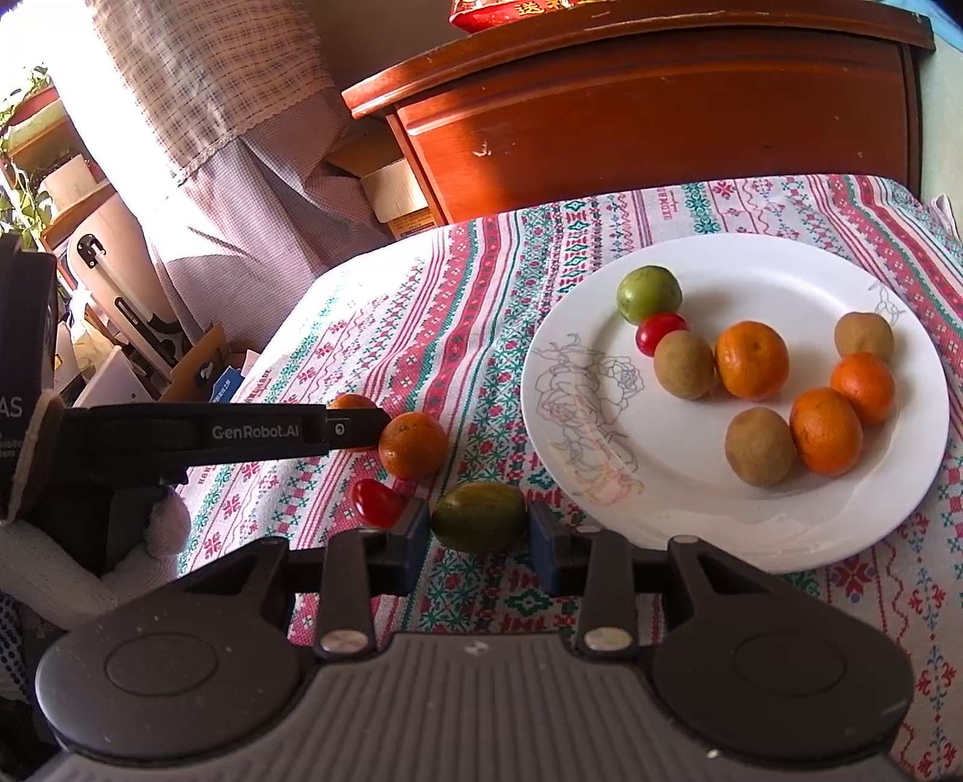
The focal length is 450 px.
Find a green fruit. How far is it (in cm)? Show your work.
Pixel: (479, 517)
Endpoints: (473, 481), (483, 552)
Size in pixels = sqrt((483 - 473)^2 + (552 - 481)^2) = 72 px
Real size: about 2.3 cm
Depth = focal length * real size / size in pixels = 450 * 2.3 / 72 = 14.4 cm
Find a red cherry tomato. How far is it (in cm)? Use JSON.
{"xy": [650, 332], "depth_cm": 19.1}
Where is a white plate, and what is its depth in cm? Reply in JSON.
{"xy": [637, 455], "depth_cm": 16.6}
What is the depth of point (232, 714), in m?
0.038
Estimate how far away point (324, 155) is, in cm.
49.8
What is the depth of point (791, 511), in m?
0.121
